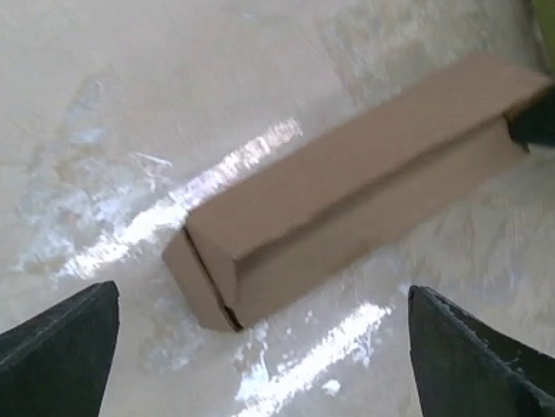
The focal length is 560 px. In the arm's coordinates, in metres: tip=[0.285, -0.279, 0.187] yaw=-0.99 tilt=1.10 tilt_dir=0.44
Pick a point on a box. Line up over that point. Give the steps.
Box: at (268, 239)
Where the gripper would land: (205, 313)
Error right in the image: about 0.014 m
Error up in the image: about 0.025 m
Image right, in the arm's axes = (cos(yaw), sin(yaw)) = (cos(-0.99), sin(-0.99)) = (0.549, -0.836)
Image up, in the arm's axes = (-sin(yaw), cos(yaw)) = (0.836, 0.549)
Move = error right * image right + error up * image up = 0.014 * (0.549, -0.836) + 0.025 * (0.836, 0.549) = (0.029, 0.002) m
New position = tip + move = (0.285, -0.279) + (0.029, 0.002) = (0.314, -0.277) m
Distance to move = sqrt(0.029^2 + 0.002^2) = 0.029 m
Lined up to begin with (within 0.02 m)? 0.029 >= 0.02, so no
